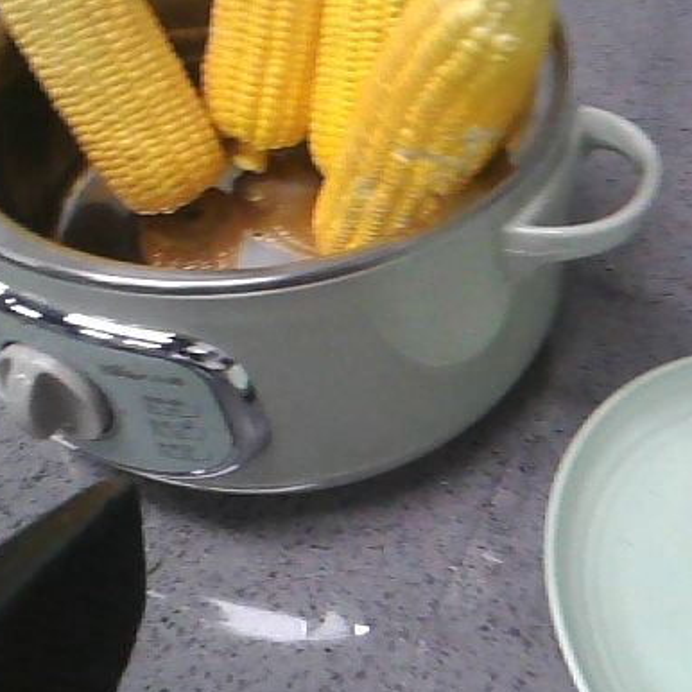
Does the green plate lie left or right of the jaws? right
Aligning with the corn @ column 77, row 17. Lateral correction? Vertical correction? Roughly is fine. 14 cm to the left, 6 cm up
find the forward offset of the corn @ column 77, row 17 from the fingertips along the approach axis
Roughly is fine. about 24 cm
Would the hand remain short of the green plate following a 50 cm forward move along its axis? Answer yes or no. no
